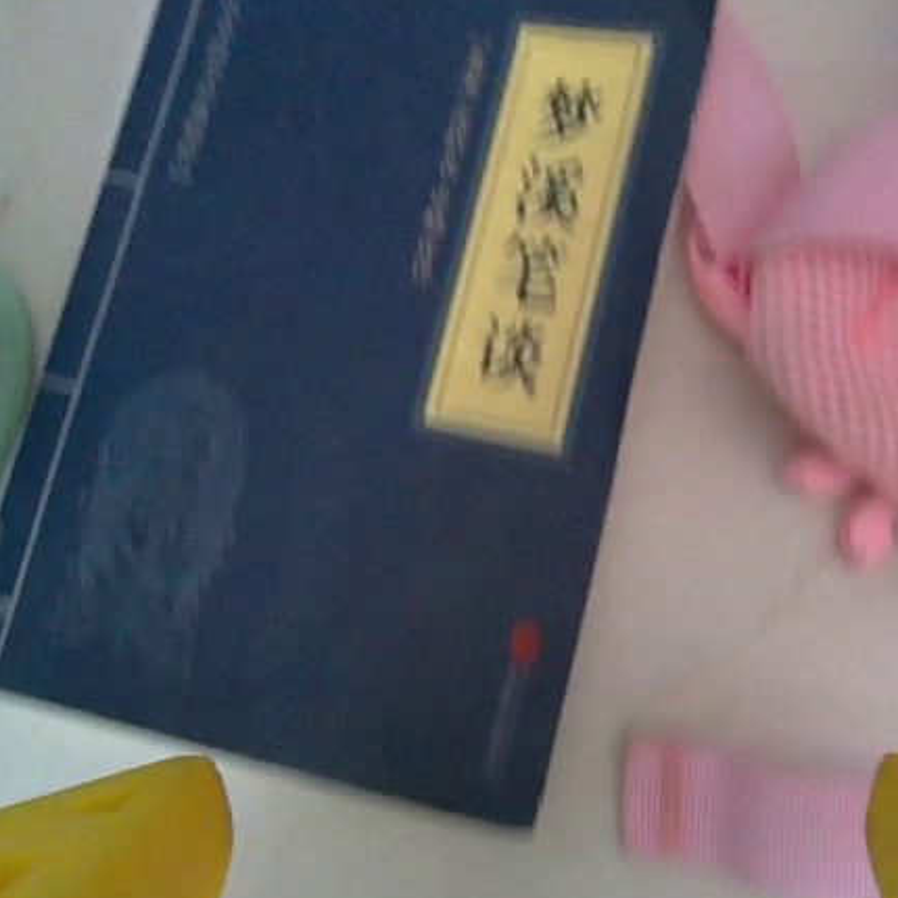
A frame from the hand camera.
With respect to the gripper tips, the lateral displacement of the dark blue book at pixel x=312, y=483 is 4.9 centimeters left.
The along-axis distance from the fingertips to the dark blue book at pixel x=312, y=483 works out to 8.9 centimeters.
